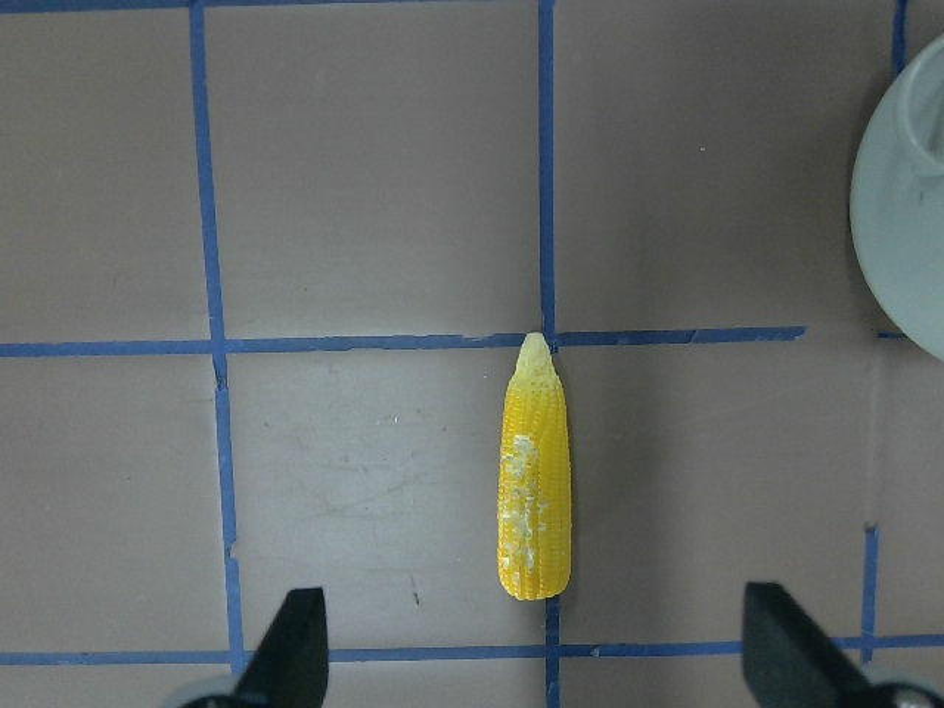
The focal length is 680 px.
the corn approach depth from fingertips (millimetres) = 313
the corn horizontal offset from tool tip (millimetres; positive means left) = -29
